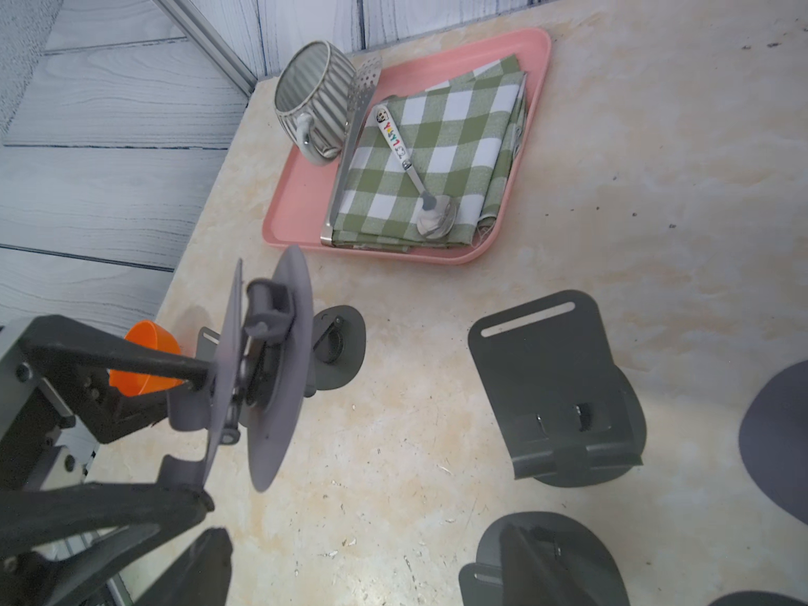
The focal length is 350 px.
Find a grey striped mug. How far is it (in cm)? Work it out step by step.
Location: (314, 98)
Endpoints: (304, 155), (324, 40)
Apparent size = sqrt((324 - 304)**2 + (155 - 40)**2) = 117 px
Actual size ~ 12.2 cm
Distance = focal length * actual size / apparent size = 350 * 12.2 / 117 = 36.5 cm
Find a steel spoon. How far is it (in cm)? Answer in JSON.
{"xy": [436, 214], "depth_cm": 30.3}
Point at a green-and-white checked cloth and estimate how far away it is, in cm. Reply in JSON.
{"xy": [436, 158], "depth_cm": 33.6}
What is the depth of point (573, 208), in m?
0.268
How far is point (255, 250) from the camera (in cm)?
48.1
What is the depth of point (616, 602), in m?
0.195
